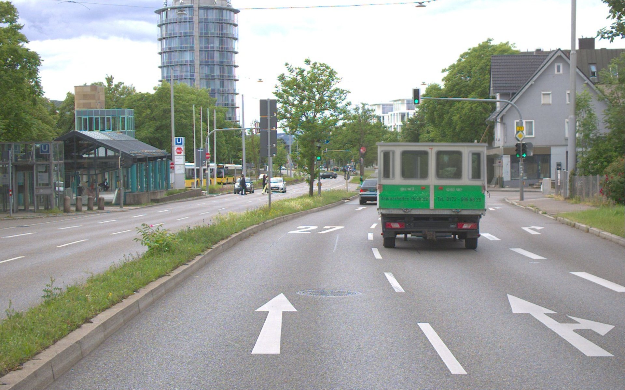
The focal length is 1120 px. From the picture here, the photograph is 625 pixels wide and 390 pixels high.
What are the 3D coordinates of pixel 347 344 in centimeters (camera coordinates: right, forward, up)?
(34, 1022, -140)

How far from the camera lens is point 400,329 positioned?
36.9 ft

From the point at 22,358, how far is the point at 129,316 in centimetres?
316

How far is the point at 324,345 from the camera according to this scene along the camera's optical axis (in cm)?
1002

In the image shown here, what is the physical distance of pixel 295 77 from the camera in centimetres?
5709

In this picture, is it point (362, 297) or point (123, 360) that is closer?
point (123, 360)

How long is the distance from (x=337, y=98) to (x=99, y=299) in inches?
1857

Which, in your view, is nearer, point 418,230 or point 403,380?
point 403,380

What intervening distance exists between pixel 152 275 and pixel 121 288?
144 centimetres

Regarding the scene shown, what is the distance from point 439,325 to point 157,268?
509 cm

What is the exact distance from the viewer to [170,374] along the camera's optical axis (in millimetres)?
8573

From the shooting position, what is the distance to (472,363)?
9.22 metres

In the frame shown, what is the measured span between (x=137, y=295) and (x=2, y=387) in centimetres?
528

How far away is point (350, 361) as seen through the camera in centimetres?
922

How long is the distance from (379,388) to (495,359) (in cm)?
175

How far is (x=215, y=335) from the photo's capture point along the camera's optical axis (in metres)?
10.7

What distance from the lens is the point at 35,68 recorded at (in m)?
58.5

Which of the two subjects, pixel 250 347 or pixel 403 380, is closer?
pixel 403 380

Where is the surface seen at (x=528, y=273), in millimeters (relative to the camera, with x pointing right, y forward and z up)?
(3460, 17718, -1297)

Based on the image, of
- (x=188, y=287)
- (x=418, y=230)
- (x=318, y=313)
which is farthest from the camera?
(x=418, y=230)

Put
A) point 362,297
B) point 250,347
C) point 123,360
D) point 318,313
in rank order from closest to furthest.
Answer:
1. point 123,360
2. point 250,347
3. point 318,313
4. point 362,297

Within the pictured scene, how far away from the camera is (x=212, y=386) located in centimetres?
818

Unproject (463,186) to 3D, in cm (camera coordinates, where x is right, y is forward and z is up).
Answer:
(299, 2177, 9)
